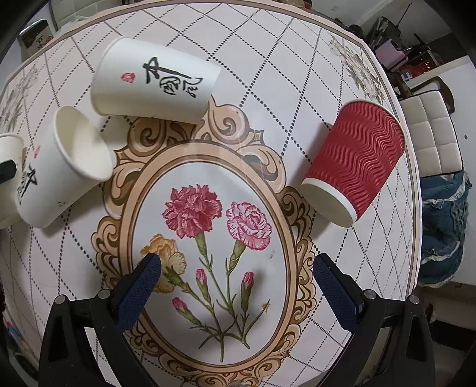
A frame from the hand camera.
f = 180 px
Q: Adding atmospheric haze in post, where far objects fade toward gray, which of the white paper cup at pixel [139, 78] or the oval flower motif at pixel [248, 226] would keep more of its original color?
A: the white paper cup
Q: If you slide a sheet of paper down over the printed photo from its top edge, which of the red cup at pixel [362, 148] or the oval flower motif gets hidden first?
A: the red cup
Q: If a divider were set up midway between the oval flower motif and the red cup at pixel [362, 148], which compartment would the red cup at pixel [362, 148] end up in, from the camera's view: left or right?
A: right
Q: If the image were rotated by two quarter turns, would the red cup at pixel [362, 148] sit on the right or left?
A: left
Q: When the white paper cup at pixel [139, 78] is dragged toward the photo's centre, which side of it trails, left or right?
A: left
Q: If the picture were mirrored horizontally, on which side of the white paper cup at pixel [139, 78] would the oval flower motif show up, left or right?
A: left
